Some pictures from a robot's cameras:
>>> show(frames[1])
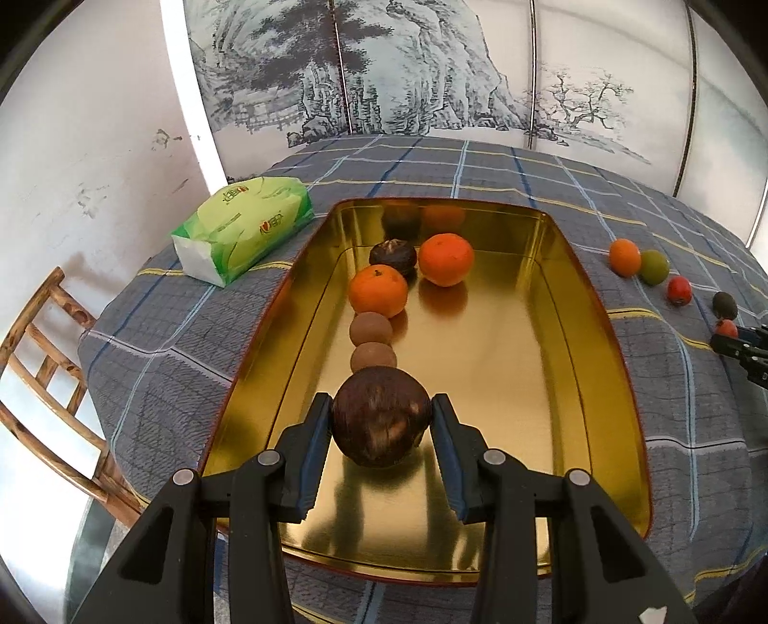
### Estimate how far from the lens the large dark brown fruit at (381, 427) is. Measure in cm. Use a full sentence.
The depth of the large dark brown fruit at (381, 427) is 9.4 centimetres.

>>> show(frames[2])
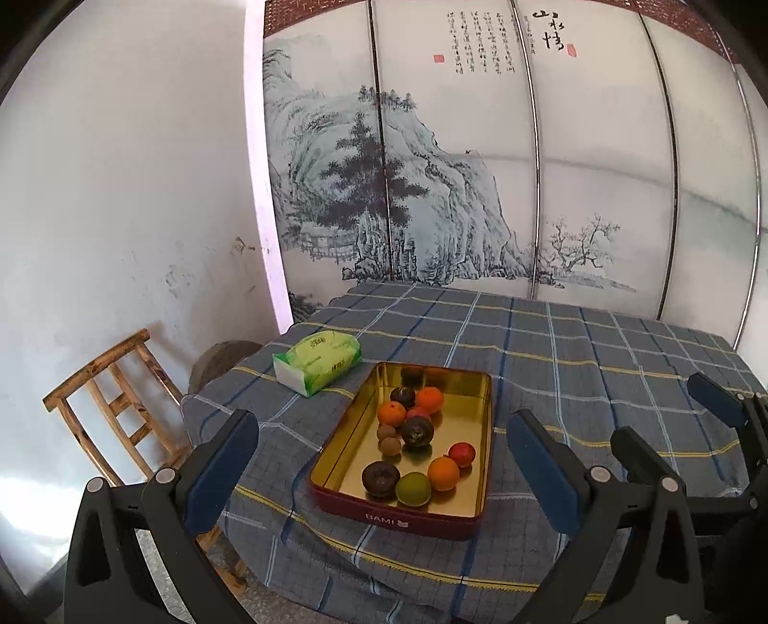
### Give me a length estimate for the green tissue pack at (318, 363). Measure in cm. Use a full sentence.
The estimated length of the green tissue pack at (318, 363) is 15.9 centimetres.

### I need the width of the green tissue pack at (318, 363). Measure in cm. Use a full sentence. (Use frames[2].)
The breadth of the green tissue pack at (318, 363) is about 8.7 centimetres.

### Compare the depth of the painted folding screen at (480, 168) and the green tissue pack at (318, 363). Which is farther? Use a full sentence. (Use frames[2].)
When the painted folding screen at (480, 168) and the green tissue pack at (318, 363) are compared by camera distance, the farther is the painted folding screen.

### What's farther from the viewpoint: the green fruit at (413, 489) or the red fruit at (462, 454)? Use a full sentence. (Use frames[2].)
In terms of distance to the camera, between the green fruit at (413, 489) and the red fruit at (462, 454) the larger belongs to the red fruit.

